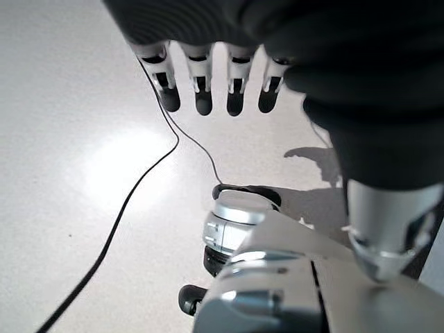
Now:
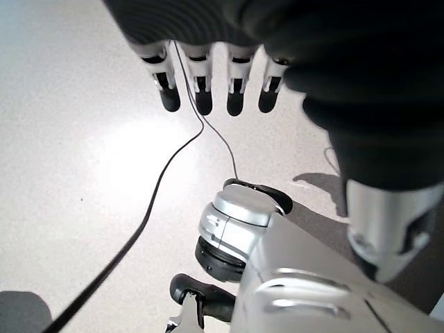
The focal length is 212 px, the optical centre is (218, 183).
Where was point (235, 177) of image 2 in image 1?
[220, 182]
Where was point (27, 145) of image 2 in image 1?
[0, 190]
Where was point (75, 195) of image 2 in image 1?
[62, 232]
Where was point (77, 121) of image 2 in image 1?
[48, 156]
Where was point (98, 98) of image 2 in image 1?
[66, 127]
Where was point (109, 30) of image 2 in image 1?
[62, 54]
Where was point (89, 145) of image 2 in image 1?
[66, 178]
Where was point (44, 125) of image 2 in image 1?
[14, 166]
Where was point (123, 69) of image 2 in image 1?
[86, 93]
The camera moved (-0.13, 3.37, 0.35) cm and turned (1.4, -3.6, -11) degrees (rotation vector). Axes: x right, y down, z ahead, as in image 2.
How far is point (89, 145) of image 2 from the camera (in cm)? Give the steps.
Same point in image 1: (66, 178)
Lens distortion: small
With the camera's turn undone = (66, 178) rotated by (-1.4, 3.6, 11) degrees = (89, 157)
Shift in y = 157 − 145 = 12 px
Pixels from centre = 157 − 183 = -26 px
Depth = (focal length × move down − pixels from centre × move ahead) ÷ shift = (212 × 3.37 − (-26) × 0.35) ÷ 12 = (714.44 − (-9.1)) ÷ 12 = 723.54 ÷ 12 = 60.3 cm
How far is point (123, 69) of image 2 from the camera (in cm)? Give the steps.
Same point in image 1: (86, 93)
Lens distortion: small
With the camera's turn undone = (86, 93) rotated by (-1.4, 3.6, 11) degrees = (123, 81)
Shift in y = 81 − 69 = 12 px
Pixels from centre = 81 − 183 = -102 px
Depth = (focal length × move down − pixels from centre × move ahead) ÷ shift = (212 × 3.37 − (-102) × 0.35) ÷ 12 = (714.44 − (-35.7)) ÷ 12 = 750.14 ÷ 12 = 62.5 cm
